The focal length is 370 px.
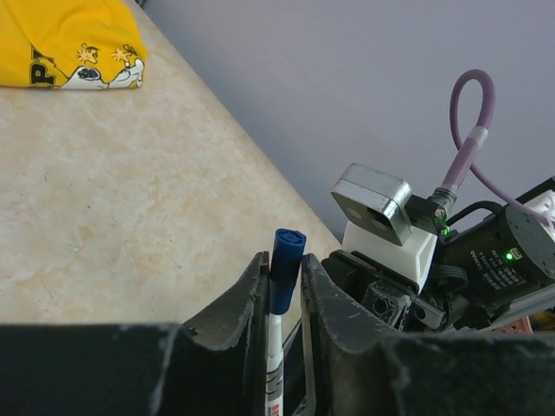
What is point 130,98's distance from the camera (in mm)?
611

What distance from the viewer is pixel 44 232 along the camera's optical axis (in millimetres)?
402

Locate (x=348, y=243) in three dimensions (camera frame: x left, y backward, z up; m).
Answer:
(-0.047, -0.242, -0.023)

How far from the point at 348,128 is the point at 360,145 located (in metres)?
0.04

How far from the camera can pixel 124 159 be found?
53.1cm

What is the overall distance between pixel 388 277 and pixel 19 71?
50.5 cm

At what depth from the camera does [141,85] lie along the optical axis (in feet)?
2.12

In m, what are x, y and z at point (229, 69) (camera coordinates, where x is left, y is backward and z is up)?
(0.104, -0.808, 0.303)

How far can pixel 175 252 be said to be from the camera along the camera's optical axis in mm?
497

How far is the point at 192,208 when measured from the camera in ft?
1.85

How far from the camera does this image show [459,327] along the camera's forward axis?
30.4cm

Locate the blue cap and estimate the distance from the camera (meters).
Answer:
(286, 256), 0.141 meters

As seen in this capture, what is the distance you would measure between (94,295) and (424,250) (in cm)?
34.7

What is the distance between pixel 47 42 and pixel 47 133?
0.13 m

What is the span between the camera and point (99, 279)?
0.41 meters

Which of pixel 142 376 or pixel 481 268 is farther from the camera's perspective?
pixel 481 268

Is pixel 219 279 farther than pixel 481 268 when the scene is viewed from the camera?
Yes

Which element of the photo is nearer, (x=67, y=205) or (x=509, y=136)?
(x=67, y=205)
